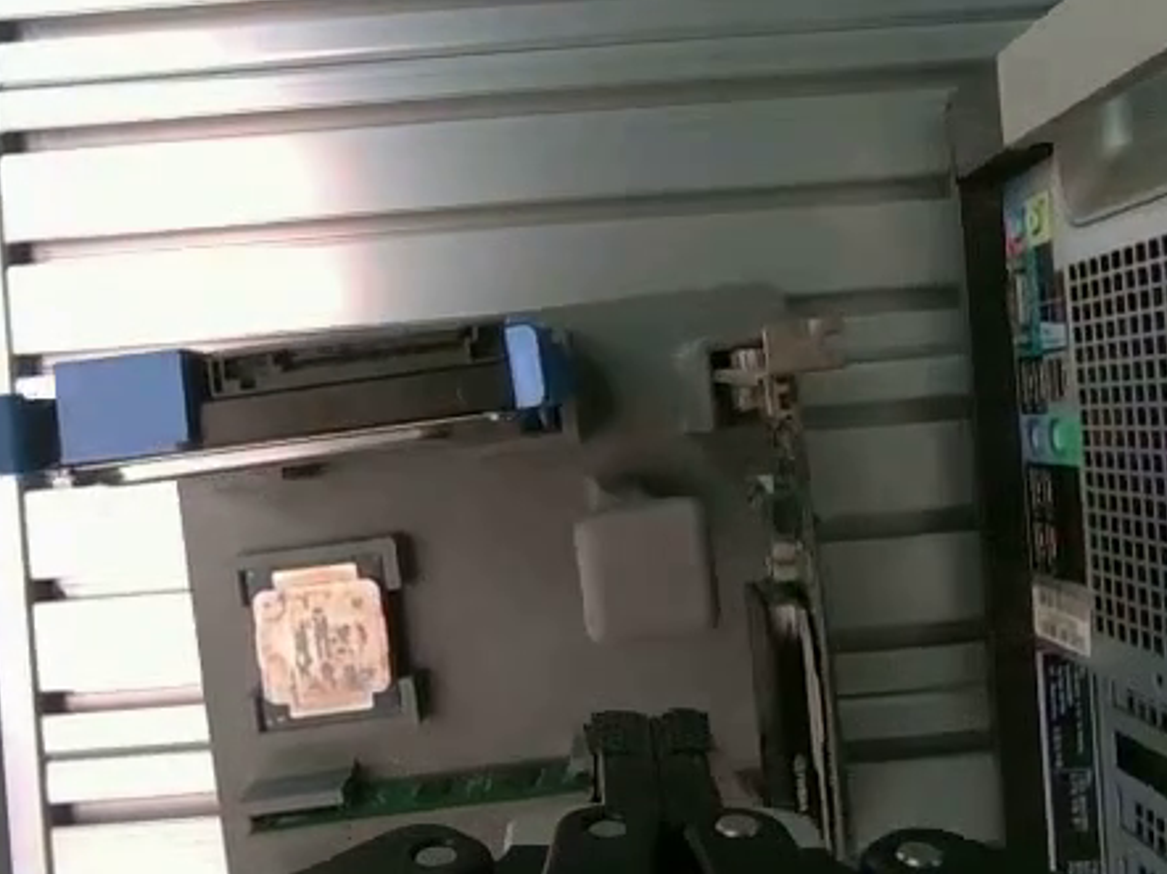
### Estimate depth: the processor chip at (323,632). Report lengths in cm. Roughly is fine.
34 cm or so.

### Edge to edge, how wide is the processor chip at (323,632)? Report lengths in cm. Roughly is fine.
Maybe 4 cm.

